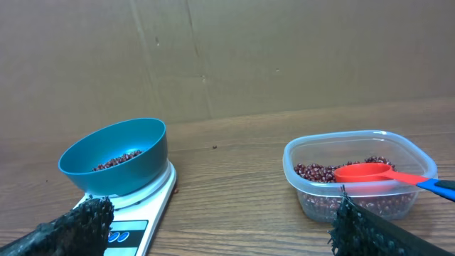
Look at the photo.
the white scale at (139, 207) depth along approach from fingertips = 7.4 inches.
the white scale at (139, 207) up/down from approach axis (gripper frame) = 7.1 inches down.
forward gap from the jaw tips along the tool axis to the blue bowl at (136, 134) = 13.0 inches.
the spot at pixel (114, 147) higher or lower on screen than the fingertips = Higher.
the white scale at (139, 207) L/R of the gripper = Left.
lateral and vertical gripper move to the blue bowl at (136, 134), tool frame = 6.9 inches left, 5.1 inches down.
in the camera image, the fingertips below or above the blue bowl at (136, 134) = Below.
